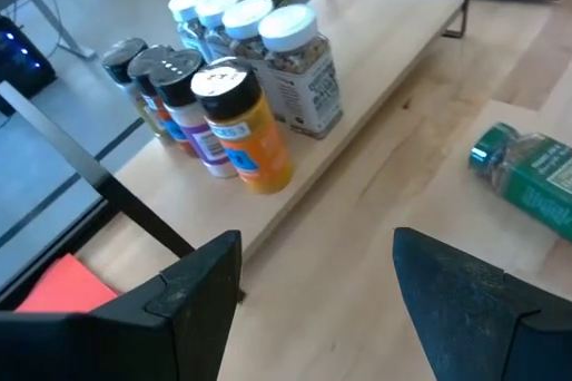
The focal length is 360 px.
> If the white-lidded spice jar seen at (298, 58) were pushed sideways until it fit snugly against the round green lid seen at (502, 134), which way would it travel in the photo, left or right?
right
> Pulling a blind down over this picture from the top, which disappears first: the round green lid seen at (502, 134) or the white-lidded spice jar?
the white-lidded spice jar
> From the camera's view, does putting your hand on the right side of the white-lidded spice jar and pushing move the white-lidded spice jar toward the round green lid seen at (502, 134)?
no
